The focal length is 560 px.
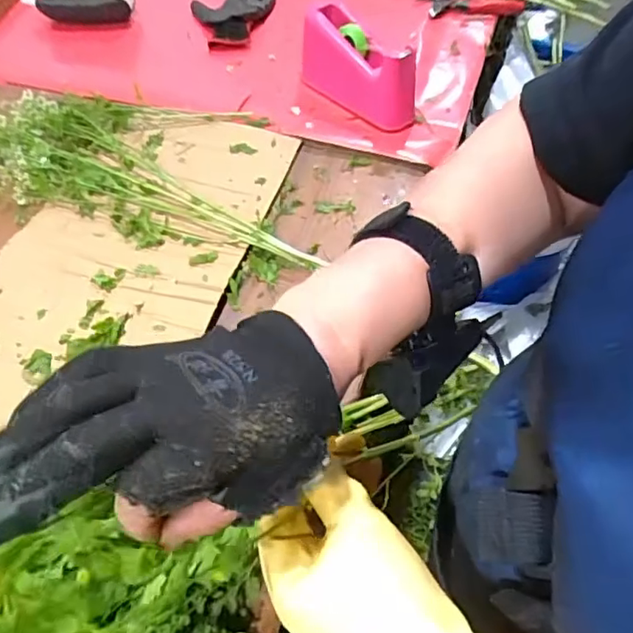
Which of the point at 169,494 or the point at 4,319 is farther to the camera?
the point at 4,319

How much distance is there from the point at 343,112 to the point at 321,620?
0.754m

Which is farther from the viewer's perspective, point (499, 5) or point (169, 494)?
point (499, 5)

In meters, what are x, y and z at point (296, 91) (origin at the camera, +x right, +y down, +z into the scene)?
(-0.032, -0.358, 0.891)

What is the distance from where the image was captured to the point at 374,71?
0.811m

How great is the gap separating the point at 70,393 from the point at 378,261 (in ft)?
0.529

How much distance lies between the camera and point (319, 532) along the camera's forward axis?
30.5cm

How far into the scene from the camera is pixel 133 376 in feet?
0.769

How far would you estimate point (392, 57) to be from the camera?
780 millimetres

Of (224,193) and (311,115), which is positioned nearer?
(224,193)

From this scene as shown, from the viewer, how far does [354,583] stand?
271 mm

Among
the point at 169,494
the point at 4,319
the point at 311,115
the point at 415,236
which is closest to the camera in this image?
the point at 169,494

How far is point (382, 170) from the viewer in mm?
802

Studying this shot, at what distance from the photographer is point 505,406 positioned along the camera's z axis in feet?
1.132

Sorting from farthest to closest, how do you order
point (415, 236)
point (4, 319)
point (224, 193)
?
point (224, 193) > point (4, 319) > point (415, 236)

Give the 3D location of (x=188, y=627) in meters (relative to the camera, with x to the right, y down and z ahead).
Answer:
(-0.097, 0.236, 0.425)

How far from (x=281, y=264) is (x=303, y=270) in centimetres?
2.9

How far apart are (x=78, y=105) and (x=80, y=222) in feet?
0.630

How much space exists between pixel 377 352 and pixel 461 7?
38.62 inches

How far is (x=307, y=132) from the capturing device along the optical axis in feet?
2.716

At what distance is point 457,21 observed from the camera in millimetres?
1004

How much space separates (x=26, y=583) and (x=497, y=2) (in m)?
1.172

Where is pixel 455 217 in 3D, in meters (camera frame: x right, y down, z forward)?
(0.076, -0.054, 0.308)
